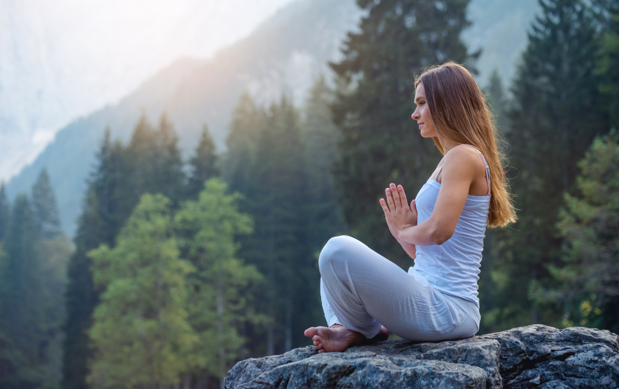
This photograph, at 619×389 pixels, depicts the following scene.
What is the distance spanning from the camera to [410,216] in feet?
7.89

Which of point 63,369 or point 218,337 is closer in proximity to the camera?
point 218,337

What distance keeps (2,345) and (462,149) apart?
1404 inches

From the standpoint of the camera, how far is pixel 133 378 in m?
18.5

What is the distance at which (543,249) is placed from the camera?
16.7 meters

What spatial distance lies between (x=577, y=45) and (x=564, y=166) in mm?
5115

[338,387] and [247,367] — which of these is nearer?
[338,387]

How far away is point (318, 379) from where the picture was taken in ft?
7.24

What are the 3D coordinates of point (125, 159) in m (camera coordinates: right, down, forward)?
(-13.07, -2.51, 32.91)

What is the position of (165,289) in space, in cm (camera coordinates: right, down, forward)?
(-622, 410, 1997)

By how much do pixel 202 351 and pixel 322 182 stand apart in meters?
13.2

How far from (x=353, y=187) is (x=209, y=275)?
10.9 meters

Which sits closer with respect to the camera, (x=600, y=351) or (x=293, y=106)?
(x=600, y=351)

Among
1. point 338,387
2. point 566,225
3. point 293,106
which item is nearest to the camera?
point 338,387

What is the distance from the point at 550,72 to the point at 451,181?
19.6 m

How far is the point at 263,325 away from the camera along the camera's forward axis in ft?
84.9

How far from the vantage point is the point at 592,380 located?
238 centimetres

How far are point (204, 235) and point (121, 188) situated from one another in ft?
40.5

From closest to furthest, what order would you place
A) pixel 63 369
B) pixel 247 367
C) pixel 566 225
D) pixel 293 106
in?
1. pixel 247 367
2. pixel 566 225
3. pixel 63 369
4. pixel 293 106

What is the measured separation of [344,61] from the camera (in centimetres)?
1636

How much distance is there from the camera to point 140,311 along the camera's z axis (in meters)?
19.4

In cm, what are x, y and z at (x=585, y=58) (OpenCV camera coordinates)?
(1080, -532, 1812)

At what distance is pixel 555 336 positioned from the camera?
273cm
